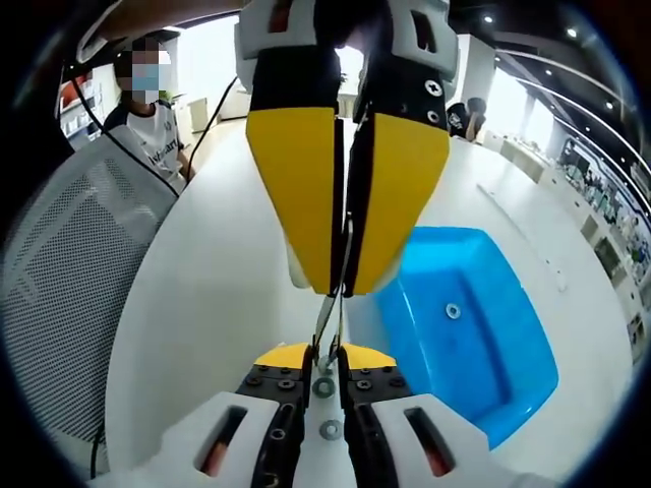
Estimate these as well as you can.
Who is nearer to the camera, the white worktop at column 204, row 306 or the washer at column 323, row 386?
the washer

Out of the spot at column 330, row 406 and the spot at column 175, row 149, which is closer in?
the spot at column 330, row 406

Is the spot at column 474, row 278 less than 0.28 meters out from the lens? Return a boolean.
true

Does the spot at column 430, row 185 or the spot at column 404, row 367 sit farther from the camera?
the spot at column 404, row 367

